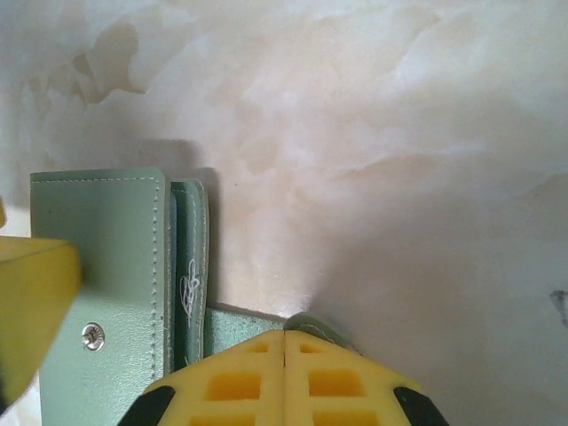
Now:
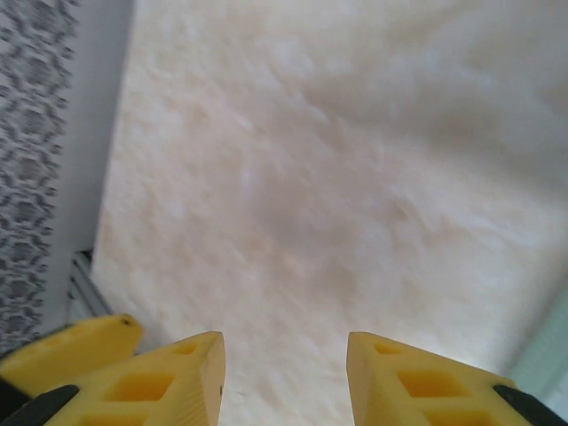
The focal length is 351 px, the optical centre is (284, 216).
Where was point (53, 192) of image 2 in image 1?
out of view
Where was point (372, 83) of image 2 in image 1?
out of view
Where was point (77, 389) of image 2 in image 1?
on the gripper
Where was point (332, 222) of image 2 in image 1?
out of view
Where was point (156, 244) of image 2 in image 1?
out of view
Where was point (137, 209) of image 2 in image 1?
out of view
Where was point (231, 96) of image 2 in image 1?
out of view
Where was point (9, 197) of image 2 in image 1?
out of view
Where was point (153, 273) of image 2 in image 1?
out of view
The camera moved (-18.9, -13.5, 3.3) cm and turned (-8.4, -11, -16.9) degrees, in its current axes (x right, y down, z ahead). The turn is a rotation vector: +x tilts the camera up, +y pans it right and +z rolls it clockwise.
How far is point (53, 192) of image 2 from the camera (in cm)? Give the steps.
Match in image 1: out of view, so can't triangulate
Depth by eye ≈ 46.4 cm
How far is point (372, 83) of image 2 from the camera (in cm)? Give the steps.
Match in image 1: out of view, so can't triangulate
Depth by eye ≈ 19.7 cm
